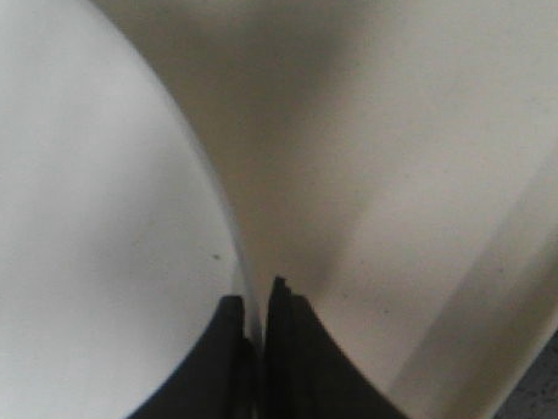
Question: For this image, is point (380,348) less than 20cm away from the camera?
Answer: yes

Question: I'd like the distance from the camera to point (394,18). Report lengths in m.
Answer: 0.139m

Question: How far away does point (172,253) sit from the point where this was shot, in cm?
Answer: 14.5cm

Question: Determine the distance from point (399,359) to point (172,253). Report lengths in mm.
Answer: 61mm

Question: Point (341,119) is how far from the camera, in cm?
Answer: 14.3cm

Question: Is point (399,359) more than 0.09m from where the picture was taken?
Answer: yes

